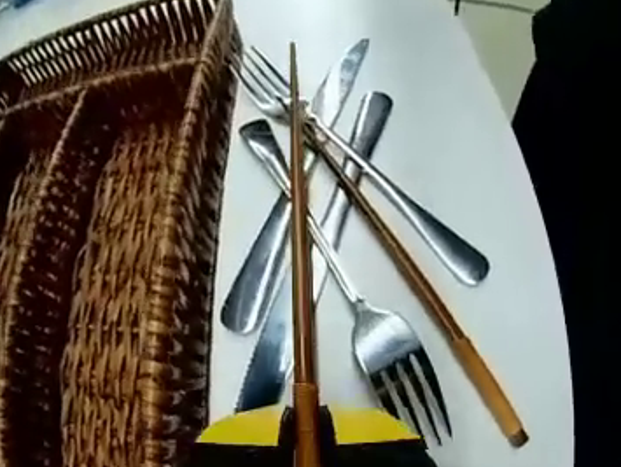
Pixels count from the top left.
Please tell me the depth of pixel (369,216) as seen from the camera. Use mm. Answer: 182
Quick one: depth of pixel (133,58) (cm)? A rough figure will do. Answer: 26
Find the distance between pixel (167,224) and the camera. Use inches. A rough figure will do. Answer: 5
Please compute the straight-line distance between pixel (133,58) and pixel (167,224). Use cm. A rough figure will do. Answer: 22
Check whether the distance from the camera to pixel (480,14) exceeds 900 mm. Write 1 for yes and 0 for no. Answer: 1
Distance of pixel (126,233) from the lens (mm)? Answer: 186
